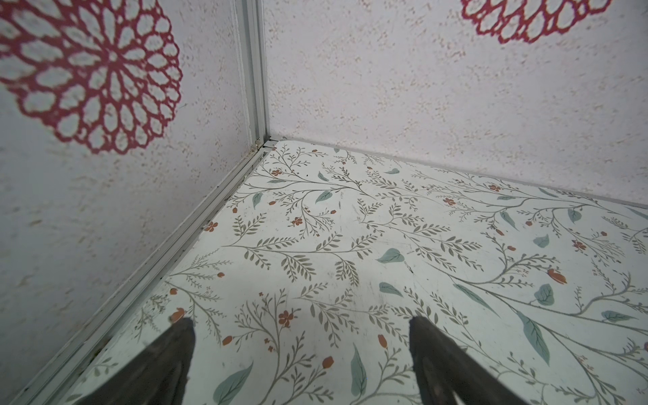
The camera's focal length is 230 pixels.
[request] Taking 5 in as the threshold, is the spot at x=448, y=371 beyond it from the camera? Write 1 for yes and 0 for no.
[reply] 0
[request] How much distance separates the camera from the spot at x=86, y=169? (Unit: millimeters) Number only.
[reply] 216
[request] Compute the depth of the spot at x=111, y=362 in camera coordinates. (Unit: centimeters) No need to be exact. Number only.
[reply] 18
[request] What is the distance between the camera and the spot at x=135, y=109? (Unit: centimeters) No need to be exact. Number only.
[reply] 25
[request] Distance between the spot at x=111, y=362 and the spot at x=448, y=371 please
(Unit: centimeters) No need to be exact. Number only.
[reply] 24
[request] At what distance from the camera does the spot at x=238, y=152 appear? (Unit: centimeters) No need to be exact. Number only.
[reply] 46
